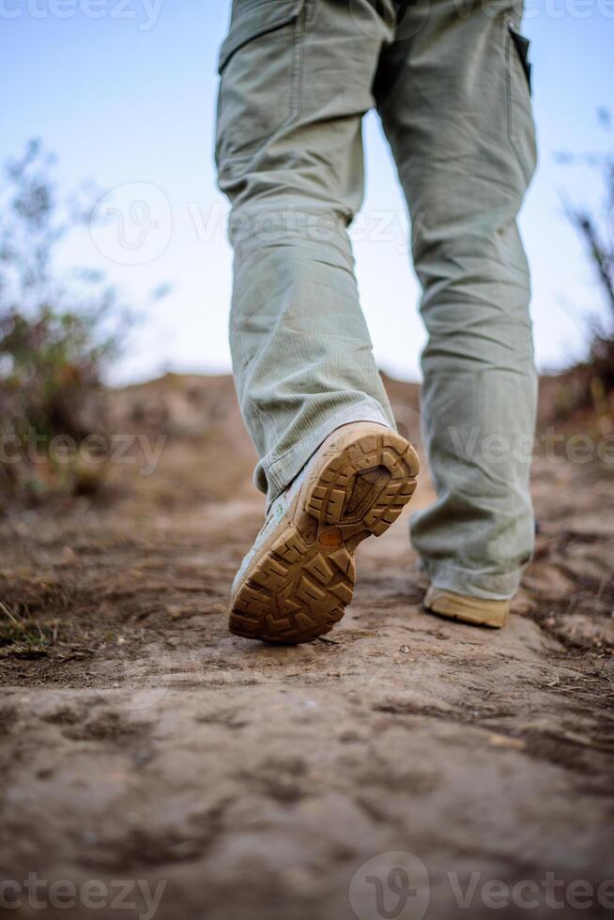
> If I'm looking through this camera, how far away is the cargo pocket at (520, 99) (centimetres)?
approximately 114.5 centimetres
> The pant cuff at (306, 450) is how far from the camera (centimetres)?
approximately 89.4 centimetres
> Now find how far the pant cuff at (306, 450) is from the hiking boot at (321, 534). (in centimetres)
approximately 7.7 centimetres
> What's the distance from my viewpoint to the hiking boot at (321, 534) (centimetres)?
approximately 89.1 centimetres
